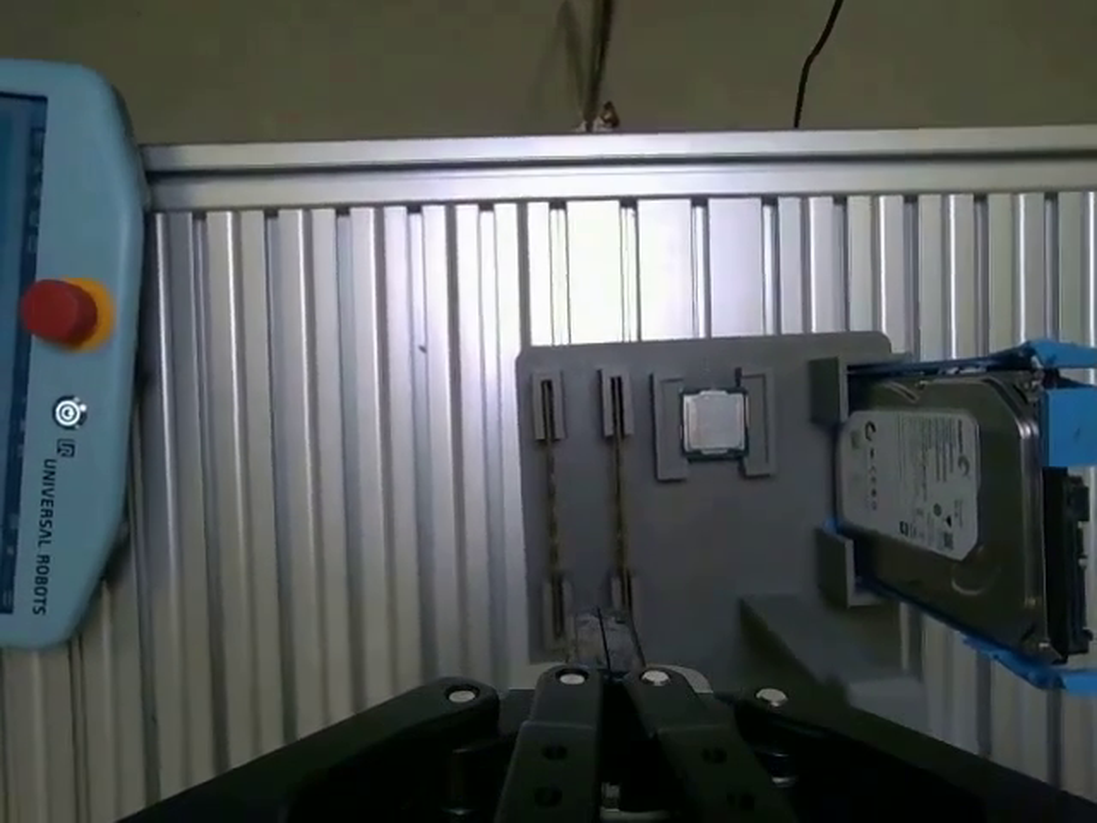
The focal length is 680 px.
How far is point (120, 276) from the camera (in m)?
0.331
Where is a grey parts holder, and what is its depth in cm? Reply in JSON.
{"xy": [679, 489], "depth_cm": 36.9}
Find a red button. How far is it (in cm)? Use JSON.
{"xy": [59, 312], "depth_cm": 31.2}
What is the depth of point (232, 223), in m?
0.371
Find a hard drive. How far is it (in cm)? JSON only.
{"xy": [957, 515], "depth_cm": 26.4}
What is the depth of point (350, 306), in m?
0.375
